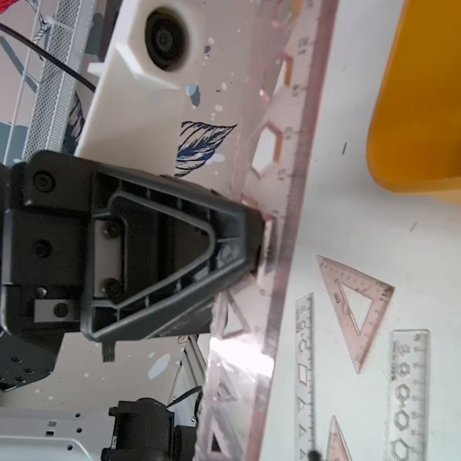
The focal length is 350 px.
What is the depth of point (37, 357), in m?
0.222
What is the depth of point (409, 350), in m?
0.239
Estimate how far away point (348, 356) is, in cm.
28.8
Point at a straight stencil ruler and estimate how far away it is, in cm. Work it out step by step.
Position in the image: (405, 434)
Edges: (385, 454), (425, 456)
Size in the image = sqrt((425 - 385)^2 + (456 - 454)^2) = 40 px
Actual size: about 2.6 cm
Distance = focal length * actual size / size in the image = 350 * 2.6 / 40 = 22.8 cm
